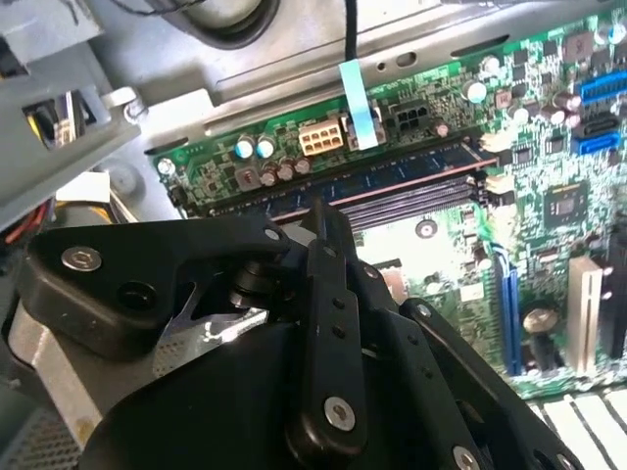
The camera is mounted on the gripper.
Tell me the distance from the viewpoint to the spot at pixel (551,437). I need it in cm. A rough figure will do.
~8cm
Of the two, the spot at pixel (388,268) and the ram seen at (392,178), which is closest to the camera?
the ram seen at (392,178)
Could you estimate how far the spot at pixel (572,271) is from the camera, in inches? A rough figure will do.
~8in
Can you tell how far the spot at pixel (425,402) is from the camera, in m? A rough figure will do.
~0.07m
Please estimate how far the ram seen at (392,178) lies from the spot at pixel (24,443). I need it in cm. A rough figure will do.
~21cm
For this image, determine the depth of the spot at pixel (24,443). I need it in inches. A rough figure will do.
~7in
